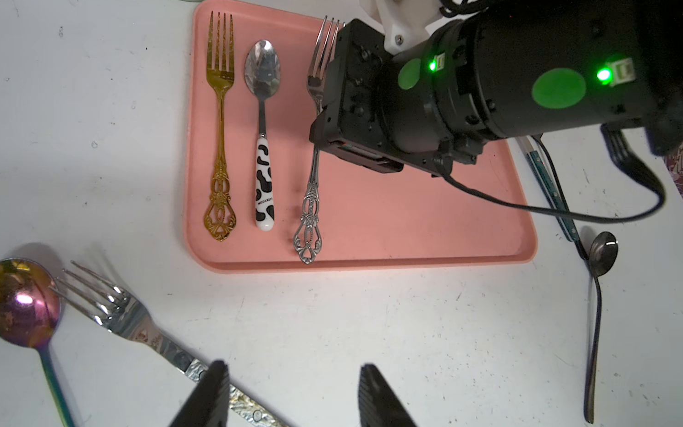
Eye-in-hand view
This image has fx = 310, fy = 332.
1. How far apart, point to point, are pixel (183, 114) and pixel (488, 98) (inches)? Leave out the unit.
9.5
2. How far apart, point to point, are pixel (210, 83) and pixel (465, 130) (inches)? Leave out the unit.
9.2
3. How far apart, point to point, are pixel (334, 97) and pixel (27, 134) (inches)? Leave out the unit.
9.4
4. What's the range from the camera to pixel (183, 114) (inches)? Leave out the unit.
10.3
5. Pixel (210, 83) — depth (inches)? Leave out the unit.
10.9
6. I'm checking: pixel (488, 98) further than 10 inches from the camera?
No.
